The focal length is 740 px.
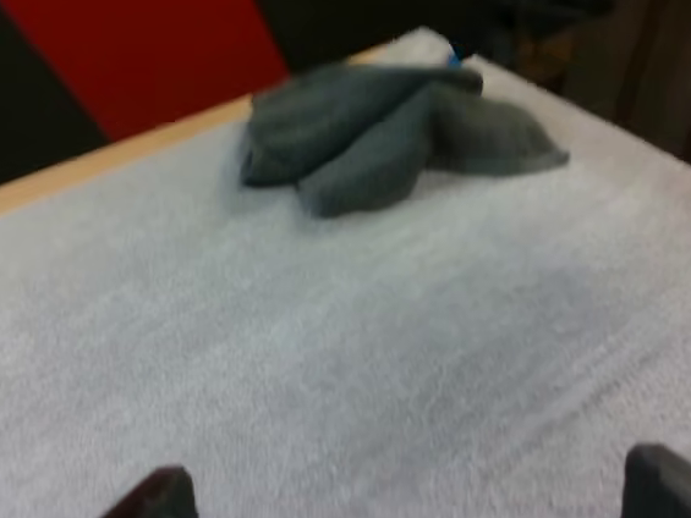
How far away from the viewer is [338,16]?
3.878ft

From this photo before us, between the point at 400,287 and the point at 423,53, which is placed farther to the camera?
the point at 423,53

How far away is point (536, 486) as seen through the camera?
1.346 feet

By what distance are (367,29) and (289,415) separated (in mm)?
934

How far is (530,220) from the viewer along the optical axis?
54.7 cm

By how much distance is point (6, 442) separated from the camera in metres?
0.427

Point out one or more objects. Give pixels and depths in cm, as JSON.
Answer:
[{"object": "mat", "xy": [327, 369], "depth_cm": 46.0}]

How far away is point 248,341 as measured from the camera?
47.5 centimetres

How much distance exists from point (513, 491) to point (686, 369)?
0.145 metres

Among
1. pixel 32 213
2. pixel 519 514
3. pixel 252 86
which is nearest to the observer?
pixel 519 514

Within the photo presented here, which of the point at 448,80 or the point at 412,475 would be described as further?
the point at 448,80

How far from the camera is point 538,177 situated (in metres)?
0.579

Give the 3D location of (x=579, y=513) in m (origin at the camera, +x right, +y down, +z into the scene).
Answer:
(0.126, 0.138, 0.400)

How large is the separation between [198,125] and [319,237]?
0.169m

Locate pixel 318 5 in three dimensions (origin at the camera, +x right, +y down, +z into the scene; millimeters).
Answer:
(-40, -385, 1145)

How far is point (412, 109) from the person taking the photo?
2.048ft

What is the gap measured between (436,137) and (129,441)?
0.346 metres

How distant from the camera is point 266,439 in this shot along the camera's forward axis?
1.406 feet
